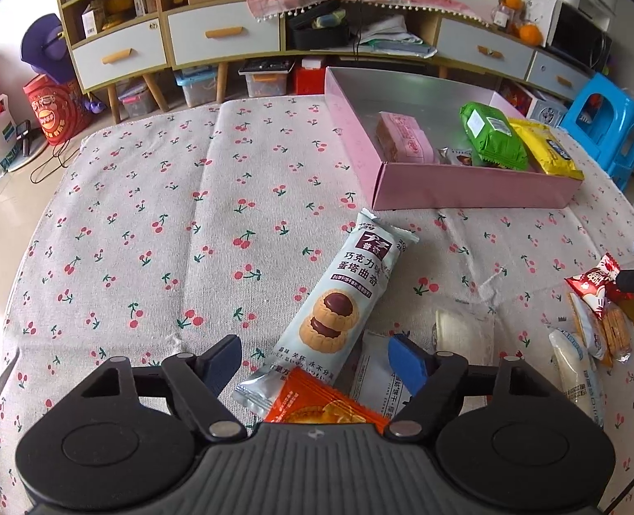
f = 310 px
Question: Along the viewing direction, how far away is the long cookie pack at pixel (332, 300), in centimetres?
Answer: 15.2

Question: What's the camera depth reading for point (522, 459), in centimetres?
Answer: 4.1

Question: What's farther from the viewpoint: the pink box at pixel (460, 186) or point (308, 416)?
Answer: pink box at pixel (460, 186)

